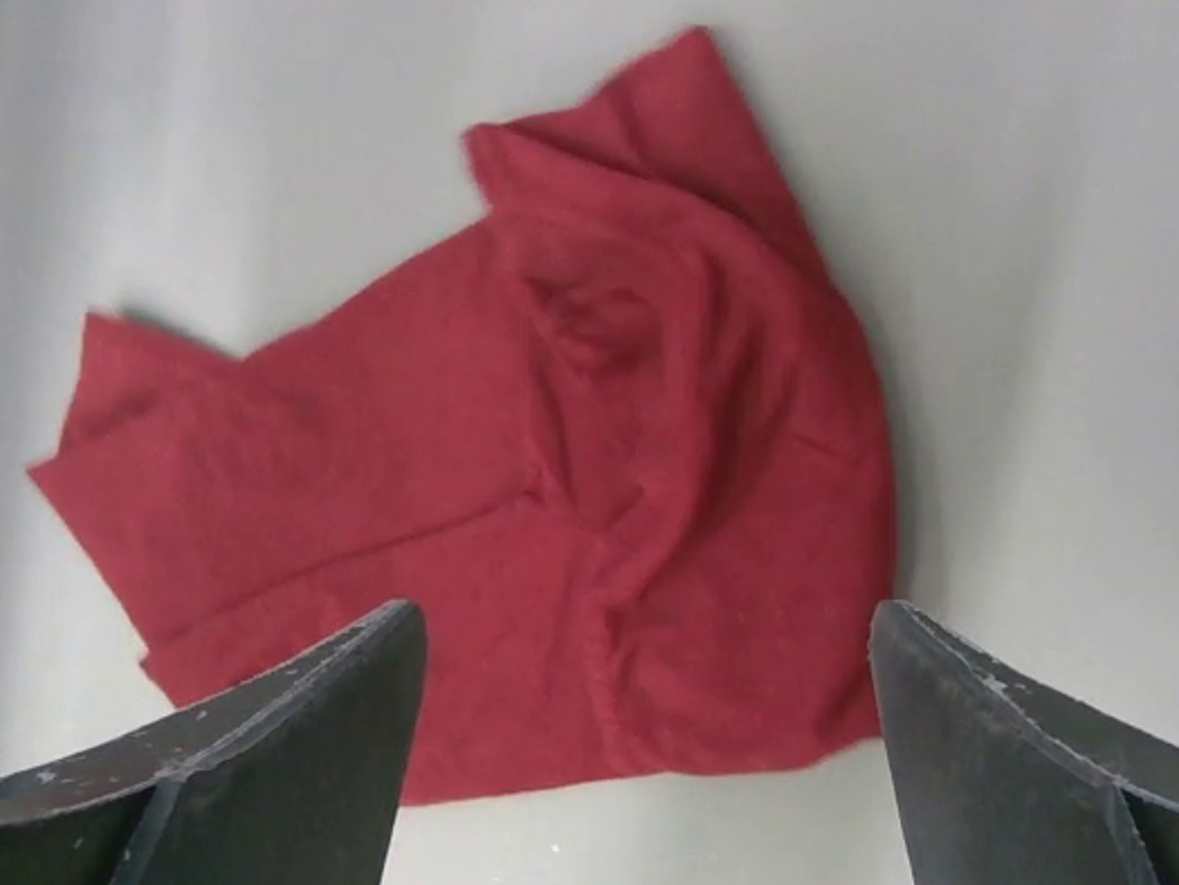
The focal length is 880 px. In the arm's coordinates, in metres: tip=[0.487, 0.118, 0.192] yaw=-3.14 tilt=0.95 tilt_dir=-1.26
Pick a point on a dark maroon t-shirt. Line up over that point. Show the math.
Dark maroon t-shirt: at (558, 526)
Spot straight below the gripper: (836, 564)
Error right in the image ≈ -0.112 m
Error up in the image ≈ 0.011 m
Image right, in the arm's axes = (cos(yaw), sin(yaw)) = (cos(-3.14), sin(-3.14)) = (-1.000, -0.002)
Image up, in the arm's axes = (-sin(yaw), cos(yaw)) = (0.002, -1.000)
Move = error right * image right + error up * image up = -0.112 * (-1.000, -0.002) + 0.011 * (0.002, -1.000) = (0.112, -0.011) m
New position = tip + move = (0.487, 0.118) + (0.112, -0.011) = (0.599, 0.107) m
Distance to move = sqrt(0.112^2 + (-0.011)^2) = 0.113 m
Lined up before moving (within 0.02 m)? 0.113 >= 0.02, so no
